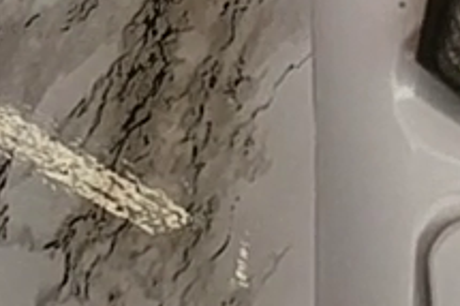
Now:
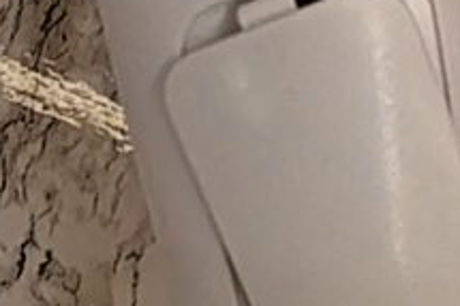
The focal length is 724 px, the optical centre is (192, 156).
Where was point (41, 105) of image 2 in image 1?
[114, 206]
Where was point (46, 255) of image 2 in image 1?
out of view
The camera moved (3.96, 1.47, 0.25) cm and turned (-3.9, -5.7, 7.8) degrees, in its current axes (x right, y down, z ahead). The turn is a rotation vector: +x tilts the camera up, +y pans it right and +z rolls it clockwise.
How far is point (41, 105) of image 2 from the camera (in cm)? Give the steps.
In image 1: (114, 206)
Lens distortion: small
Corrected for the turn = (114, 206) rotated by (3.9, 5.7, -7.8) degrees = (190, 162)
Disparity in x = 190 - 41 = 149 px
Pixels from centre = 190 - 192 = -2 px
Depth = (focal length · move right - pixels from centre · move ahead) / disparity = (724 · 3.96 - (-2) · 0.25) / 149 = (2867.04 - (-0.5)) / 149 = 2867.54 / 149 = 19.2 cm
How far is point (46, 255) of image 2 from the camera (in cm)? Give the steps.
In image 1: out of view, so can't triangulate
Estimated depth ≈ 18.6 cm
